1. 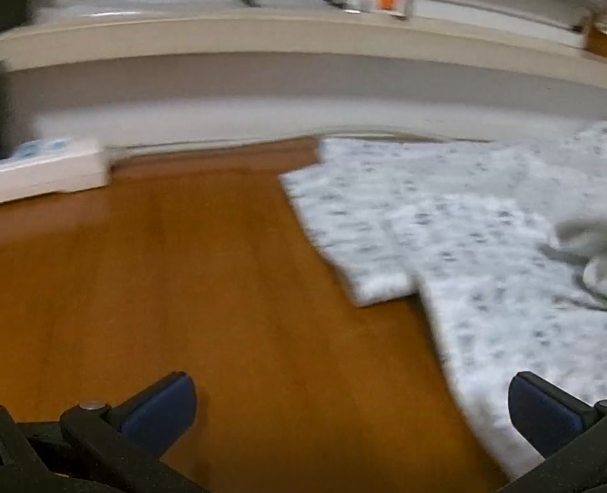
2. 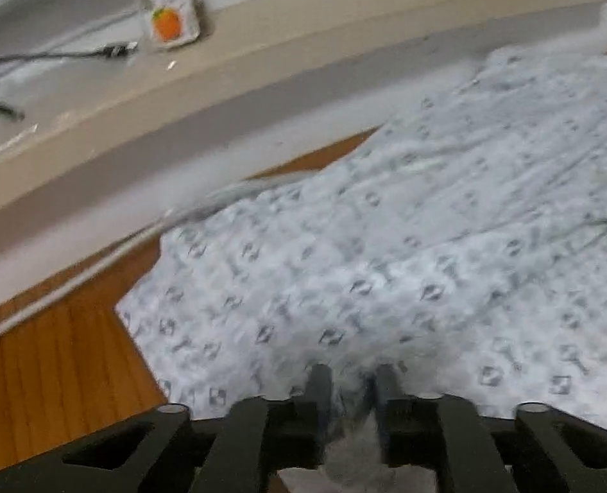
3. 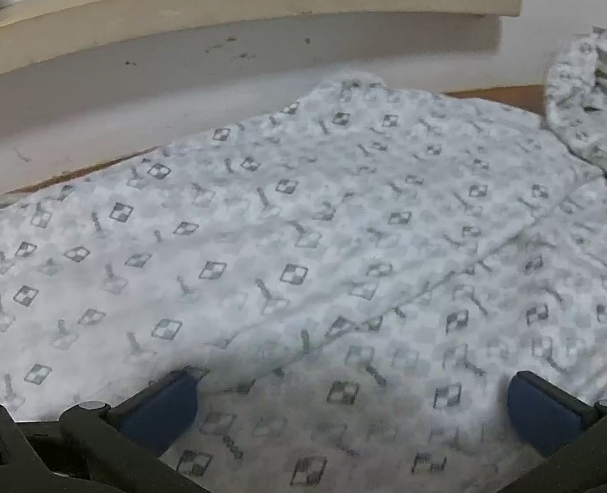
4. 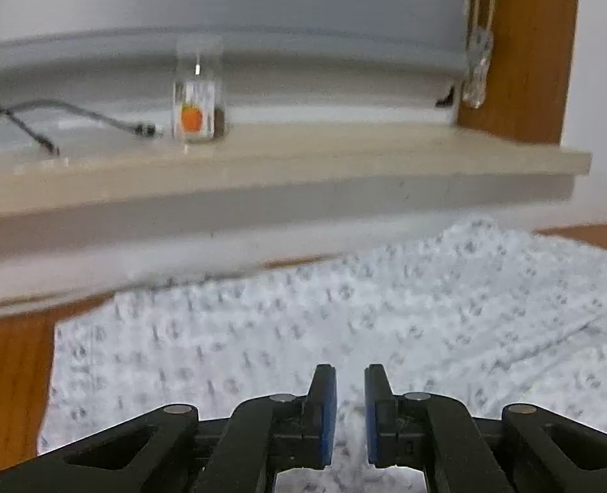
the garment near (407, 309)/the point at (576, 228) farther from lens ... the point at (576, 228)
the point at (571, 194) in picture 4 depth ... 567 mm
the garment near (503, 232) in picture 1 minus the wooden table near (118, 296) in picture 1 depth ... 44 mm
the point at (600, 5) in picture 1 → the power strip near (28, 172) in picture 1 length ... 634 mm
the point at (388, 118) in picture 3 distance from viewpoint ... 319 mm
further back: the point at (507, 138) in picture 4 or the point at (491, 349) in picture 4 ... the point at (507, 138) in picture 4
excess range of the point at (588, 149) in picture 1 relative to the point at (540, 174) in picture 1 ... 70 mm
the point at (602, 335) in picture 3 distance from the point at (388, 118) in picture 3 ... 206 mm
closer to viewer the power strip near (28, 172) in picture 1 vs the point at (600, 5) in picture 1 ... the power strip near (28, 172) in picture 1
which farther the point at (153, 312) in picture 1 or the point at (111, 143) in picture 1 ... the point at (111, 143) in picture 1
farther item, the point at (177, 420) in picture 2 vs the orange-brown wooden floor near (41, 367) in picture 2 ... the orange-brown wooden floor near (41, 367) in picture 2
